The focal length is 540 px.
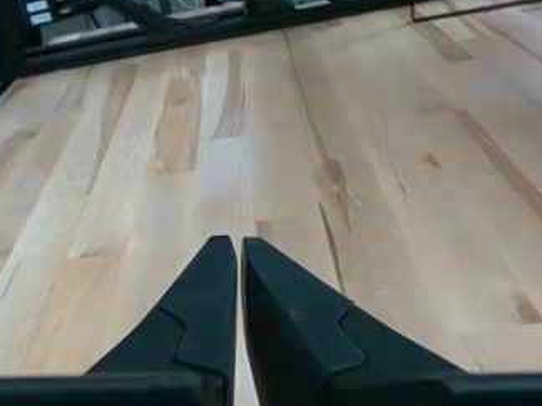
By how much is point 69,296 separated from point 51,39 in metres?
0.56

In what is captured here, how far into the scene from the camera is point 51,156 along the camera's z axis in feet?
1.63

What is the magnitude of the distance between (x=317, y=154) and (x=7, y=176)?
28.2 cm

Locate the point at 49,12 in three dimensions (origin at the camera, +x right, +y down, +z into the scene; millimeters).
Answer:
(-308, -265, 708)

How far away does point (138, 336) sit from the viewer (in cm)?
6.5

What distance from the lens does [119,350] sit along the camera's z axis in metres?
0.06

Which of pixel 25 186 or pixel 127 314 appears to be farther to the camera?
pixel 25 186

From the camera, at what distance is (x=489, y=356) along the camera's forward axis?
26.5 cm

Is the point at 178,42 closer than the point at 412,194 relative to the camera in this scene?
No

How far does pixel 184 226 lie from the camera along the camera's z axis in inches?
14.83

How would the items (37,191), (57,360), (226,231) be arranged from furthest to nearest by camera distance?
1. (37,191)
2. (226,231)
3. (57,360)

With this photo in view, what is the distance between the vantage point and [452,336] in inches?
10.91

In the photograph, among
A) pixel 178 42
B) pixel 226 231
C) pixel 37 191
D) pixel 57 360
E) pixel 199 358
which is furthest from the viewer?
pixel 178 42

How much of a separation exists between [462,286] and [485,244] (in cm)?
3.7

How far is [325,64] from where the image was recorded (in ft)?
1.94

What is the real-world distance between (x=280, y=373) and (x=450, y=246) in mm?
265

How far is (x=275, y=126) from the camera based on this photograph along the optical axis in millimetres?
485

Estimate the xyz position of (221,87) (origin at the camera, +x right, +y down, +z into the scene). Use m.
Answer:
(-0.054, -0.124, 0.575)

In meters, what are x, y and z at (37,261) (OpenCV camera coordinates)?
(-0.162, 0.041, 0.364)

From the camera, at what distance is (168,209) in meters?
0.40

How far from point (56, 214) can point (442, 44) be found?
42.4 centimetres

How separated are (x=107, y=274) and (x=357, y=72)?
33.5 cm

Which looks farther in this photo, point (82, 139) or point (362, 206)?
point (82, 139)
